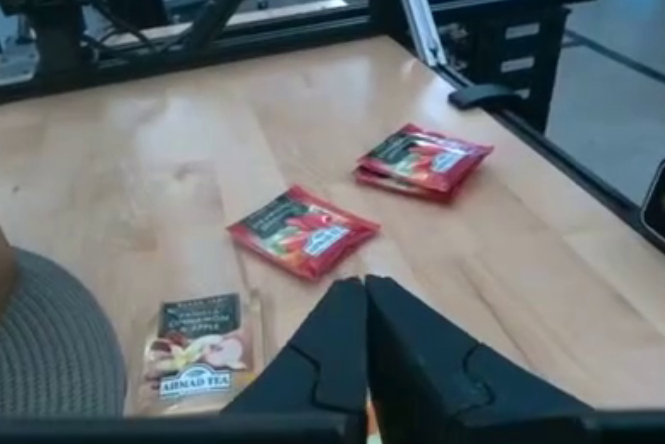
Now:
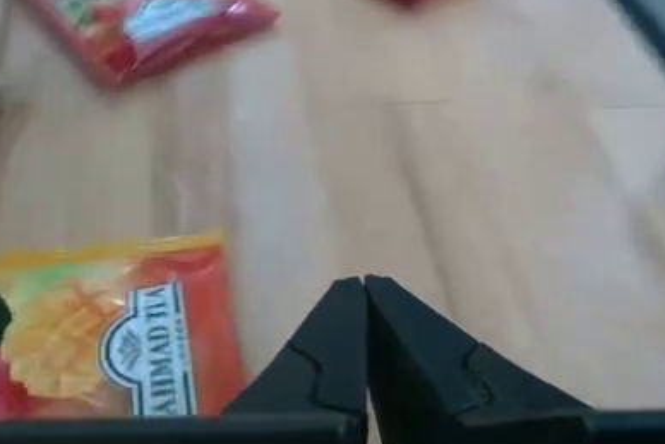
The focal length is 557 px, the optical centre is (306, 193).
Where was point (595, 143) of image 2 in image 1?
[573, 253]
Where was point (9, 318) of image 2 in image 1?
hidden
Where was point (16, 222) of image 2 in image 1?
hidden
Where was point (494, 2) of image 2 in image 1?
[494, 190]
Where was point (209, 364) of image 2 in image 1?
hidden
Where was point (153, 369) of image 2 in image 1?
hidden
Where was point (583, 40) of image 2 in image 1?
[551, 199]
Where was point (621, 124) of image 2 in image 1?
[585, 240]
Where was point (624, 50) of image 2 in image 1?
[577, 199]
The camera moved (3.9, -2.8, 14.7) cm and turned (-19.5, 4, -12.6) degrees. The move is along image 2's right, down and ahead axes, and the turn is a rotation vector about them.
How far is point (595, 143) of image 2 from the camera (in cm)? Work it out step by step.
Match in image 1: (573, 253)
Lens distortion: small
Without the rotation = (573, 253) rotated by (19.5, -4, 12.6) degrees = (530, 116)
Parallax in x = 530 - 595 = -65 px
Pixels from centre = 530 - 306 = 224 px
Depth = (focal length * move right - pixels from centre * move ahead) / parallax = (557 * 3.9 - 224 * 14.7) / (-65) = (2172.3 - 3292.8) / (-65) = -1120.5 / (-65) = 17.2 cm
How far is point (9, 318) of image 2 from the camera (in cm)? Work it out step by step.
Match in image 1: hidden, so can't triangulate
Depth by eye ~ 11.3 cm
